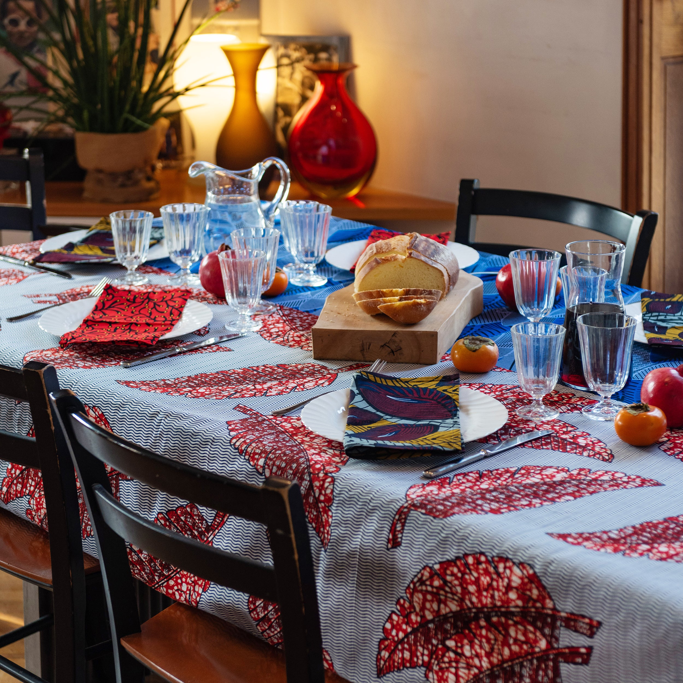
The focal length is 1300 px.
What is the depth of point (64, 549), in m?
1.633
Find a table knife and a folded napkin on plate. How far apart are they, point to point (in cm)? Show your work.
Table knife: pixel (483, 453), depth ≈ 149.3 cm
Folded napkin on plate: pixel (129, 317), depth ≈ 190.5 cm
Gap in the image plane ≈ 50.0 cm
Depth gap = 190.5 − 149.3 = 41.2 cm
Straight-line distance = √(gap in the image plane² + depth gap²) = √(50.0² + 41.2²) = 64.8 cm
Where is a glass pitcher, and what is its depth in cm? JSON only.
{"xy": [589, 296], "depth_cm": 178.8}
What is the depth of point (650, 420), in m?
1.498
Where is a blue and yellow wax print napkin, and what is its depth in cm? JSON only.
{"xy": [93, 246], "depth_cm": 233.7}
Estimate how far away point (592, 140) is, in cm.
315.7
